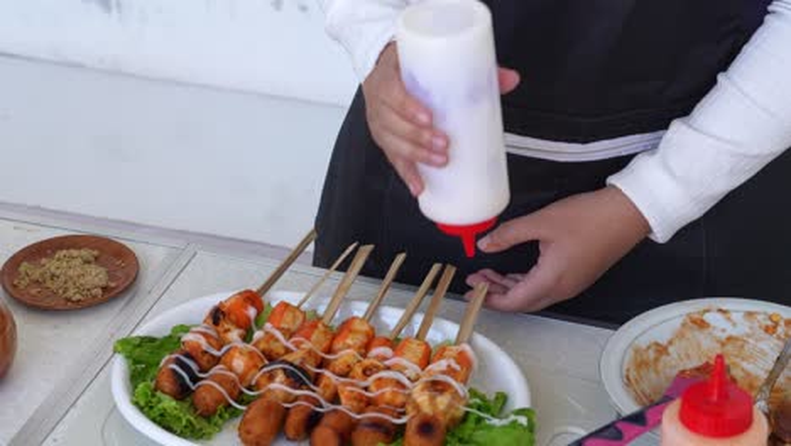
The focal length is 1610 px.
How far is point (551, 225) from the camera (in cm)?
145.6
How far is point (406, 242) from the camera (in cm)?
160.7
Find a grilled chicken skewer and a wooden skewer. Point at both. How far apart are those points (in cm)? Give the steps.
Grilled chicken skewer: at (244, 358), depth: about 137.8 cm
Wooden skewer: at (347, 282), depth: about 145.4 cm
Gap in the image plane: about 10.6 cm
Depth gap = 145.4 - 137.8 = 7.6 cm
Straight-line distance = sqrt(gap in the image plane^2 + depth gap^2) = sqrt(10.6^2 + 7.6^2) = 13.0 cm
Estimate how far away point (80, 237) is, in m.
1.567
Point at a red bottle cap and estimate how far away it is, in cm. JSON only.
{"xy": [717, 406], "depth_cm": 101.5}
